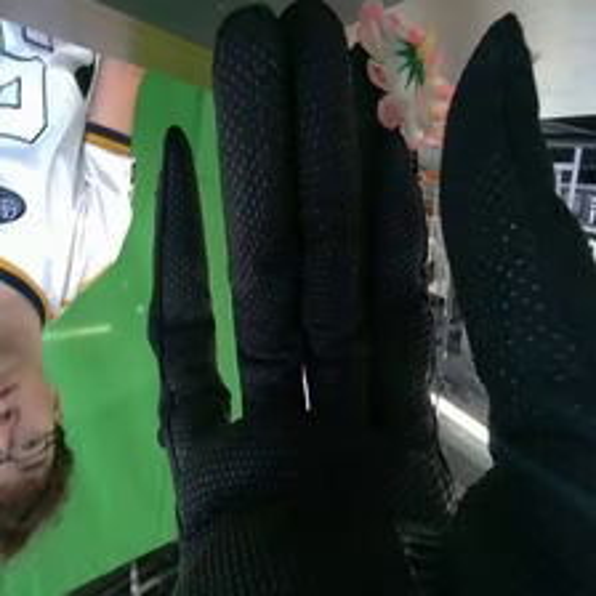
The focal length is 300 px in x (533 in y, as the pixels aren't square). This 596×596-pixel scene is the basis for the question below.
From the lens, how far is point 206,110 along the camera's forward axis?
109.1cm

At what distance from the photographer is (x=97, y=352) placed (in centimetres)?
107.2

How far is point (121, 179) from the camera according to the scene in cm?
67.9

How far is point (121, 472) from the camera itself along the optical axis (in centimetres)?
122.1

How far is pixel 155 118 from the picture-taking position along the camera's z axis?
3.309 feet

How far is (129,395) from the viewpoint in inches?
47.19

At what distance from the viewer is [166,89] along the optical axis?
3.344ft

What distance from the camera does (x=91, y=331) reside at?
1042 mm
